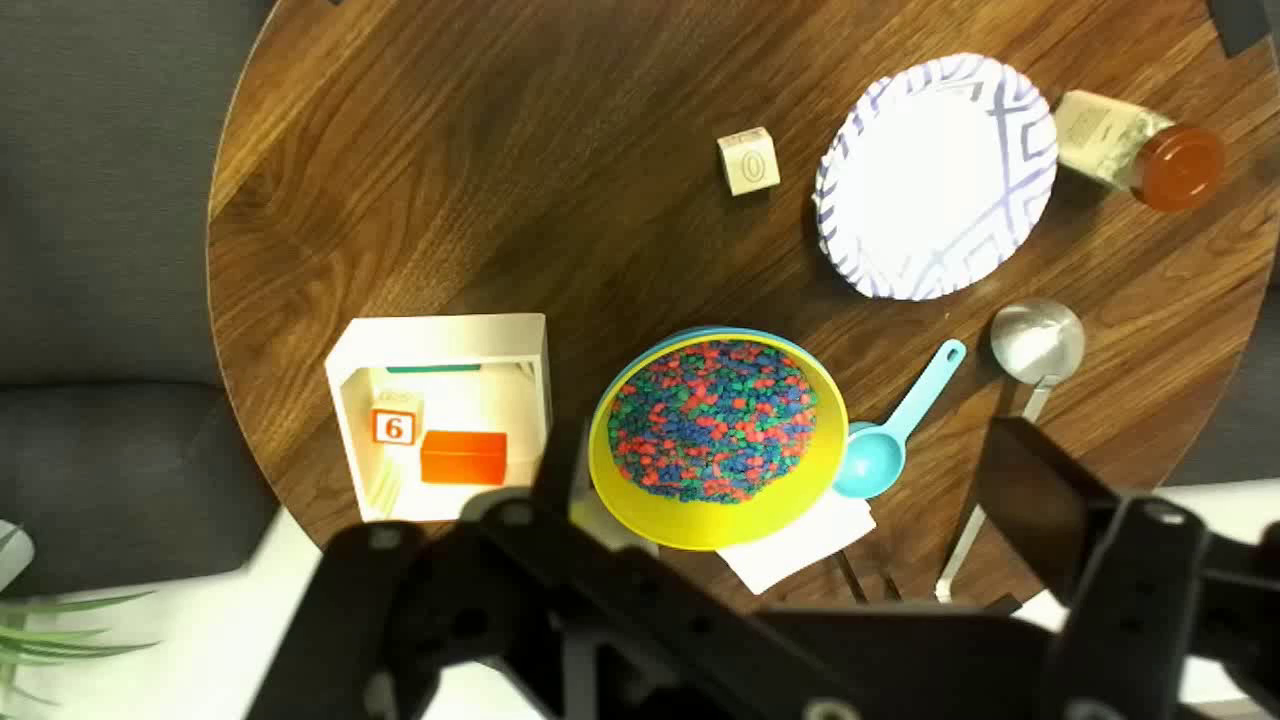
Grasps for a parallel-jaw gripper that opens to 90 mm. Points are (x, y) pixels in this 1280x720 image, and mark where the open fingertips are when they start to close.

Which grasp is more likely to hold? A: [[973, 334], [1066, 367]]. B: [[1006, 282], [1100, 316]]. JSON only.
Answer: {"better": "A", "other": "slips"}

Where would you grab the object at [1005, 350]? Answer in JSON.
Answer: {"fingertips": [[1000, 387], [1072, 285]]}

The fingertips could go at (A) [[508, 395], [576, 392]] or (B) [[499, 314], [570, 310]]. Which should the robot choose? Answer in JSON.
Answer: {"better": "A", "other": "slips"}

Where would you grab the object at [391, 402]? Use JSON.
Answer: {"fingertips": [[327, 398], [431, 400]]}

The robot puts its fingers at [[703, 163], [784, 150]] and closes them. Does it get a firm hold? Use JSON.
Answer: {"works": true}

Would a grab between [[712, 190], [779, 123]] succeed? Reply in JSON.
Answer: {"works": true}

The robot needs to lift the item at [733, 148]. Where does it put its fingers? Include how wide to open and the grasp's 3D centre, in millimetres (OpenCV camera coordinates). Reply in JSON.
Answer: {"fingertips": [[705, 167], [784, 146]], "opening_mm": 51, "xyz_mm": [64, -130, 464]}

